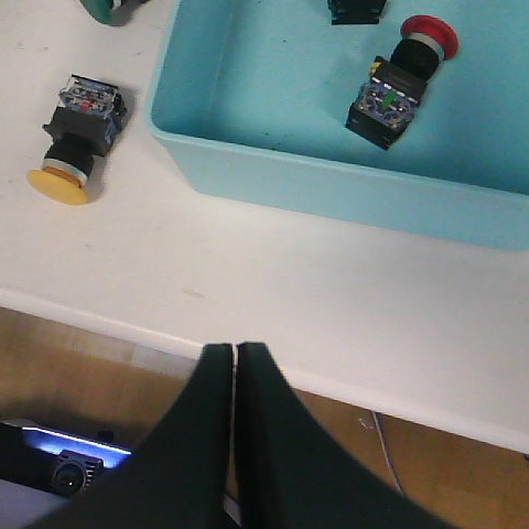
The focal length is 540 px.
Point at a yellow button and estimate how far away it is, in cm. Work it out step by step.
Location: (57, 187)
Edge pixels: (28, 176), (87, 199)
Size in pixels = √((87 - 28)² + (199 - 176)²) = 63 px
True size ≈ 3.8 cm
Depth = focal length · true size / size in pixels = 540 · 3.8 / 63 = 32.6 cm
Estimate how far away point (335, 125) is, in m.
0.362
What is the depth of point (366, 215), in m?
0.329
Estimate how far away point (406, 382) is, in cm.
32.9
